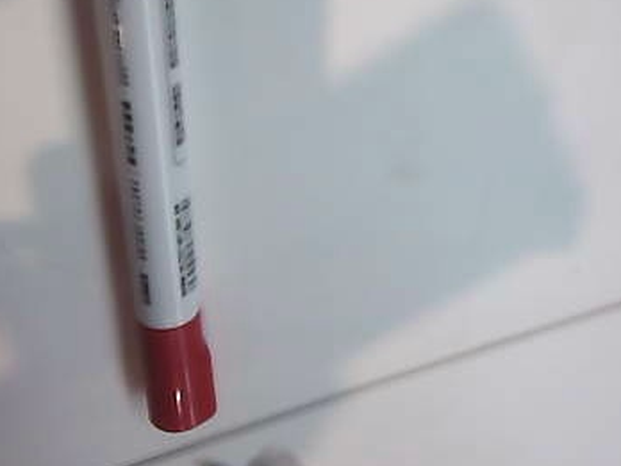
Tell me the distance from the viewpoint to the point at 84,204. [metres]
From the viewpoint of this photo, the point at 84,204 is 0.182m away.
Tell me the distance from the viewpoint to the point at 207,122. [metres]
From the viewpoint of this photo, the point at 207,122 is 0.178m away.
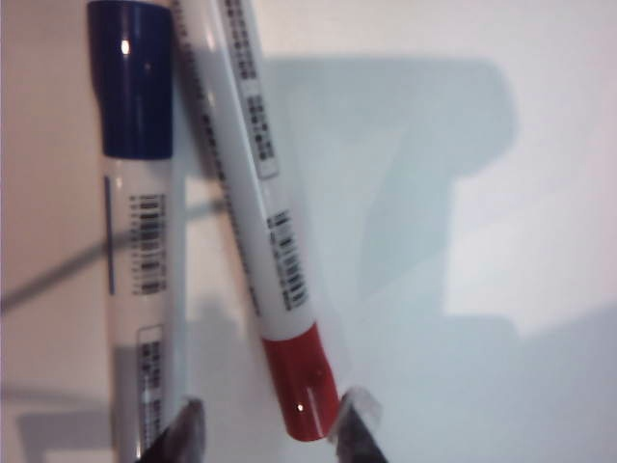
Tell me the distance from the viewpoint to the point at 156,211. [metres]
From the viewpoint of this photo, the point at 156,211 is 0.100m away.
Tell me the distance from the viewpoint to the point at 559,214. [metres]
From the viewpoint of this photo, the point at 559,214 is 0.116m away.
